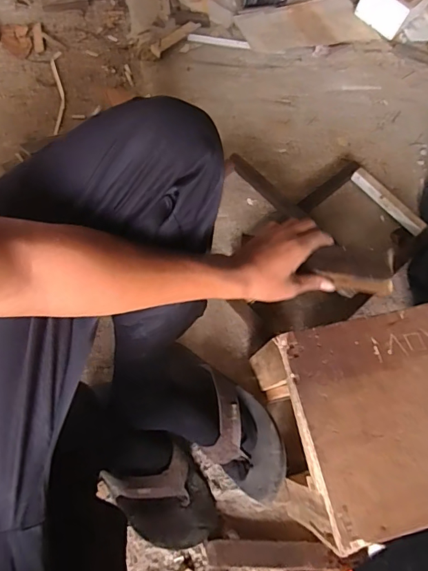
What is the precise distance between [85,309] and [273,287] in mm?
219

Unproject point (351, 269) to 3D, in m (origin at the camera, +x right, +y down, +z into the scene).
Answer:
(0.166, -0.025, 0.532)

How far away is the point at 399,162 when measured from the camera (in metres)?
0.921

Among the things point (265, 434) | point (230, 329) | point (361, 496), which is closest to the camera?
point (361, 496)

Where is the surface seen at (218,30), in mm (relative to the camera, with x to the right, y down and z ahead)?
(12, -622, 950)

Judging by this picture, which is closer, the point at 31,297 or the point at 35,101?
the point at 31,297

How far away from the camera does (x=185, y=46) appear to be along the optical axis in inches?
36.33

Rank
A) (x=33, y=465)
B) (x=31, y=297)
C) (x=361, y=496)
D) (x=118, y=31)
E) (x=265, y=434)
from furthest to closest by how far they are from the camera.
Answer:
(x=118, y=31) → (x=265, y=434) → (x=361, y=496) → (x=33, y=465) → (x=31, y=297)

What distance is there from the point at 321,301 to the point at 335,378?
26.0cm

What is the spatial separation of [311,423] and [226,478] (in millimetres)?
247

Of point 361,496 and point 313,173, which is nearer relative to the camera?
point 361,496

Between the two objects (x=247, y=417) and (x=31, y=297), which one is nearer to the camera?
(x=31, y=297)

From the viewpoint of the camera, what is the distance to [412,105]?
0.966 meters

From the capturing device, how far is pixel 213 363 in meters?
0.747

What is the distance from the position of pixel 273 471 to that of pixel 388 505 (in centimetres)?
17.5

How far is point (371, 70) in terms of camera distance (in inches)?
38.62

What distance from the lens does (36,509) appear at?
431 mm

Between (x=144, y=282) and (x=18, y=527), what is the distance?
23.6 cm

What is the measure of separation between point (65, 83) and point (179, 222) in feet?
2.307

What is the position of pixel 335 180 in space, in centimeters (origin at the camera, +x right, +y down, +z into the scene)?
(24.9, -22.3, 86.7)

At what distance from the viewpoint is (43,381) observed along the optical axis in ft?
1.375

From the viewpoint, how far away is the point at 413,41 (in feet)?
3.370

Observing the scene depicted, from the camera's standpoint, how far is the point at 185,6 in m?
0.952
